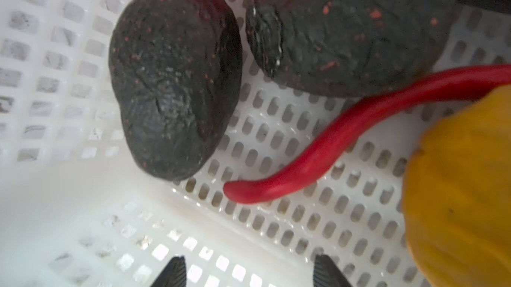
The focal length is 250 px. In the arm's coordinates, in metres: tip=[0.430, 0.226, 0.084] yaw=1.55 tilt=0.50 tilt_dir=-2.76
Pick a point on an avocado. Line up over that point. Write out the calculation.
Avocado: pixel (175, 78)
Going straight down, the gripper lands at: (269, 211)
Gap right in the image ~ -0.026 m
Gap up in the image ~ 0.066 m
Image right, in the arm's axes = (cos(yaw), sin(yaw)) = (cos(1.55), sin(1.55)) = (0.021, 1.000)
Image up, in the arm's axes = (-sin(yaw), cos(yaw)) = (-1.000, 0.021)
Move = gap right * image right + gap up * image up = -0.026 * (0.021, 1.000) + 0.066 * (-1.000, 0.021) = (-0.067, -0.025) m
Goal = tip + move = (0.430, 0.226) + (-0.067, -0.025) = (0.363, 0.201) m
Distance to move = sqrt((-0.067)**2 + (-0.025)**2) = 0.072 m
Lined up to begin with (within 0.02 m)? 0.072 >= 0.02, so no
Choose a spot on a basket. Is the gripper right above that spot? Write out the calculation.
Basket: pixel (14, 59)
Going straight down, the gripper lands at: (269, 211)
Gap right in the image ~ -0.092 m
Gap up in the image ~ 0.075 m
Image right, in the arm's axes = (cos(yaw), sin(yaw)) = (cos(1.55), sin(1.55)) = (0.021, 1.000)
Image up, in the arm's axes = (-sin(yaw), cos(yaw)) = (-1.000, 0.021)
Move = gap right * image right + gap up * image up = -0.092 * (0.021, 1.000) + 0.075 * (-1.000, 0.021) = (-0.077, -0.090) m
Goal = tip + move = (0.430, 0.226) + (-0.077, -0.090) = (0.353, 0.136) m
Distance to move = sqrt((-0.077)**2 + (-0.090)**2) = 0.118 m
Lined up (within 0.02 m)? 0.118 >= 0.02, so no
